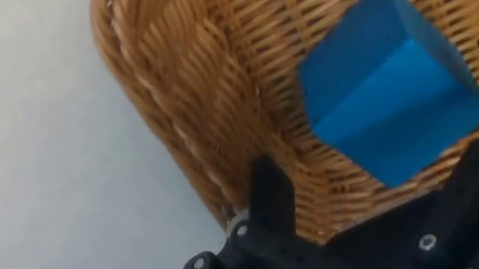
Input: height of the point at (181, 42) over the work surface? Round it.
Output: Around 4 centimeters.
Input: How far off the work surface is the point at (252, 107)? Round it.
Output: Around 2 centimeters.
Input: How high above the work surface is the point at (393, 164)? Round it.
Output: Around 7 centimeters.
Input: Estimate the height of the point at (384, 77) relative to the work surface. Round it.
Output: Around 7 centimeters.
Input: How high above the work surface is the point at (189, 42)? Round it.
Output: Around 3 centimeters.
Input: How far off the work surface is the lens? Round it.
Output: Around 27 centimeters.
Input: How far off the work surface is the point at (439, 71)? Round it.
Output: Around 7 centimeters.
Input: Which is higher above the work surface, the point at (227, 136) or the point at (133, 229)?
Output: The point at (227, 136).
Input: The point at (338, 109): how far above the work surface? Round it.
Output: Around 7 centimeters.
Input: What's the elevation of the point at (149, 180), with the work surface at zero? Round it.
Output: Around 0 centimeters.
